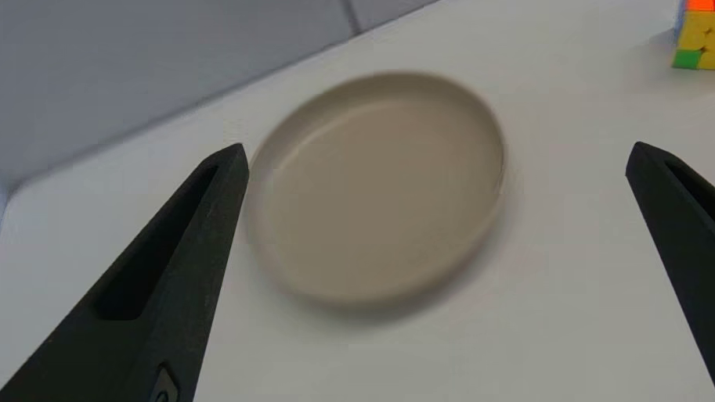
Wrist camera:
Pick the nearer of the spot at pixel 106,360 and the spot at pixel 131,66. spot at pixel 106,360
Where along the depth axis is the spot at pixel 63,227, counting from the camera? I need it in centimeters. 50.4
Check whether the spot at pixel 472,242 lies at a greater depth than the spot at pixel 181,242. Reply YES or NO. YES
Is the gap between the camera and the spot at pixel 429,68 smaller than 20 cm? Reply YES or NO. NO
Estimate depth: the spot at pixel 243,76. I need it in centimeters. 53.7
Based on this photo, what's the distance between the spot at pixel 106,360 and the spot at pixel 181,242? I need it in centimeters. 2.4
